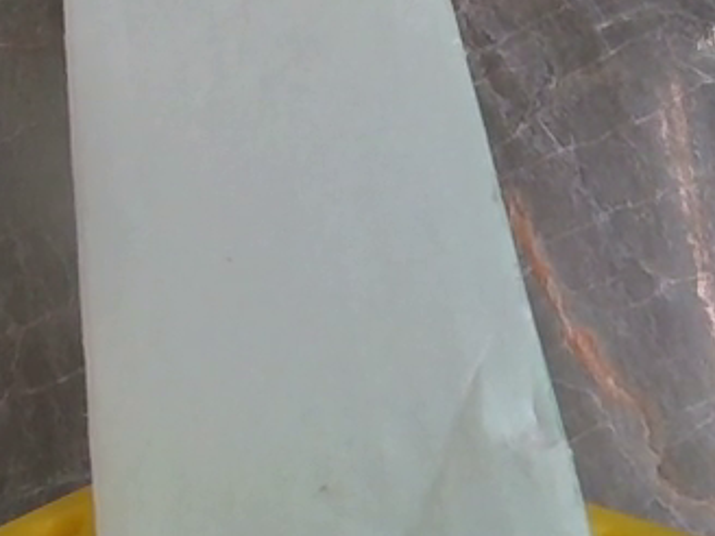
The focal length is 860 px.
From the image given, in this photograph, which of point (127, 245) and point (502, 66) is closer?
point (127, 245)

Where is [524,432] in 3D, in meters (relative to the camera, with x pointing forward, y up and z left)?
(0.072, -0.014, -0.014)

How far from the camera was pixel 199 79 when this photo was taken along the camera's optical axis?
8.4 cm

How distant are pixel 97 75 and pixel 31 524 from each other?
0.044 metres

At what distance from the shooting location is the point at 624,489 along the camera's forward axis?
0.624ft

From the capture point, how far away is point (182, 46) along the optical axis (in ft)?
0.281

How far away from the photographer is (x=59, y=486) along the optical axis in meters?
0.185

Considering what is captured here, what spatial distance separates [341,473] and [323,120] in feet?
0.108

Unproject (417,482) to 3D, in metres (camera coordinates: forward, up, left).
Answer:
(0.071, -0.017, -0.005)

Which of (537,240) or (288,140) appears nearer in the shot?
(288,140)

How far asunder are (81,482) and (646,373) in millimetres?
127

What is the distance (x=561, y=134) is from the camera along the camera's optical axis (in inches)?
8.21

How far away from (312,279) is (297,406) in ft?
0.037

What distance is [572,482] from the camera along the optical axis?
0.071 metres

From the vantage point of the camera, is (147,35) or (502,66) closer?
(147,35)

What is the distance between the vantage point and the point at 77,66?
8.6 centimetres

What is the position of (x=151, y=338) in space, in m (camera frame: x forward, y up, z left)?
(0.076, -0.006, 0.018)

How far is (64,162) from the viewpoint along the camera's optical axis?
0.663 ft

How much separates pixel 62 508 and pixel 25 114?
14.6 cm

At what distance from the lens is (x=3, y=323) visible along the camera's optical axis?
193mm

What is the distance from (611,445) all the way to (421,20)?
13.4 cm
